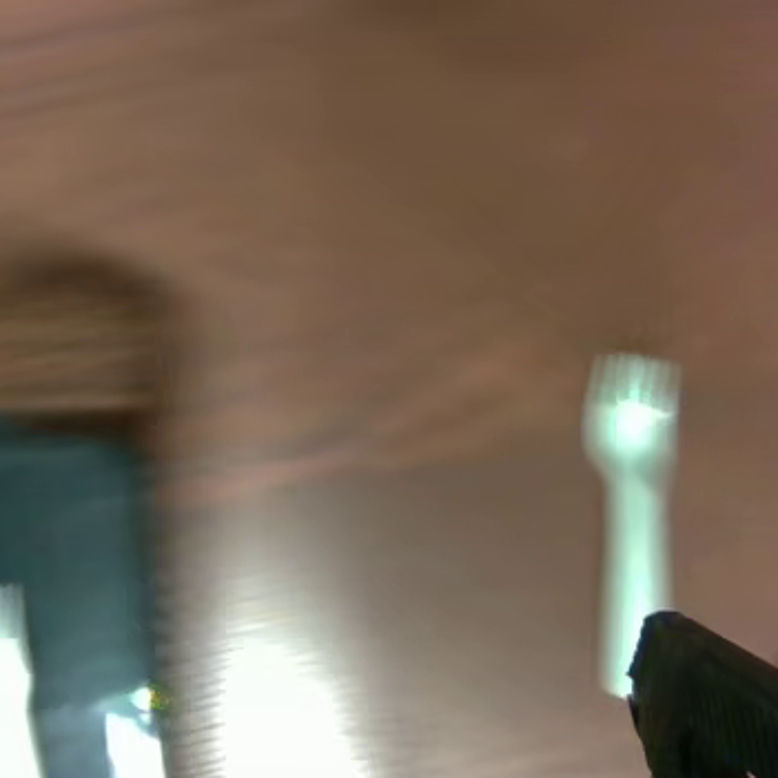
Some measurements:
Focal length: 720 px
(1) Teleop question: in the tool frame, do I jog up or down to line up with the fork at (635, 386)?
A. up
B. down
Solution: B. down
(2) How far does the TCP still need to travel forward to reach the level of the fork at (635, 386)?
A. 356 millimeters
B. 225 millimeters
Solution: B. 225 millimeters
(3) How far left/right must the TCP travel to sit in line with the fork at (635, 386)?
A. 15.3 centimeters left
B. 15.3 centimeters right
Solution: B. 15.3 centimeters right
